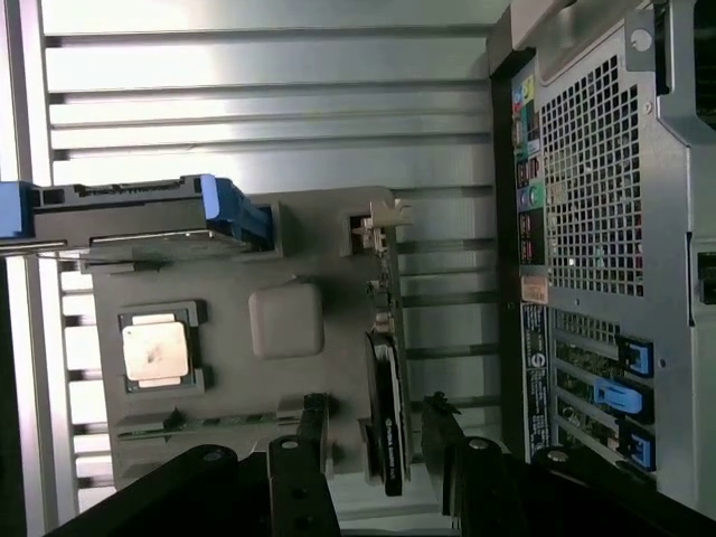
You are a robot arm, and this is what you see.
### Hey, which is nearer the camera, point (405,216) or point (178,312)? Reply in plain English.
Looks like point (405,216).

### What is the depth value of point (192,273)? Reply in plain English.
About 314 mm.

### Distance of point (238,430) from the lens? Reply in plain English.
Approximately 305 mm.

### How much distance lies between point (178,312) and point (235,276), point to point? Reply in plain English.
Best guess: 46 mm.

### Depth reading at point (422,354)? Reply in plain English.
That's 332 mm.

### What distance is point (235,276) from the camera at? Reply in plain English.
About 316 mm.

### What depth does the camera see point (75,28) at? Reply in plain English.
Around 312 mm.

